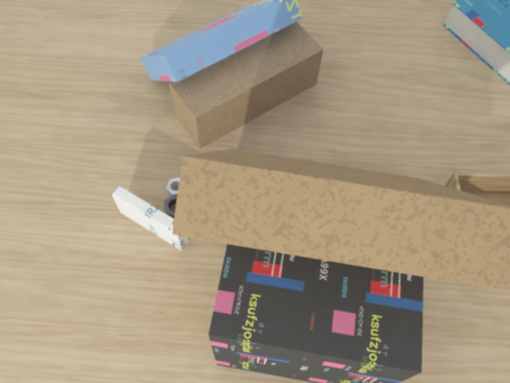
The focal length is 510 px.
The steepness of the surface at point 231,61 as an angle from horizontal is 0°.
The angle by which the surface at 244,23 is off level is 45°.
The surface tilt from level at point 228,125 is 90°.
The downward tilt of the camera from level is 63°.
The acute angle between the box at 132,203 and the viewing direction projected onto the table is 61°.
